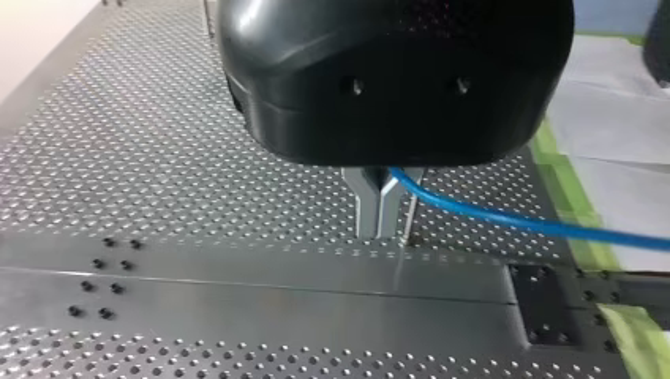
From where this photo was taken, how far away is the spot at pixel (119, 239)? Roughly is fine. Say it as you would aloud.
Fifty-four centimetres.
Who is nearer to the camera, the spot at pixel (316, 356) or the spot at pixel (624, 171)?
The spot at pixel (316, 356).
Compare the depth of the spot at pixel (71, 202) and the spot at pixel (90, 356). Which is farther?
The spot at pixel (71, 202).
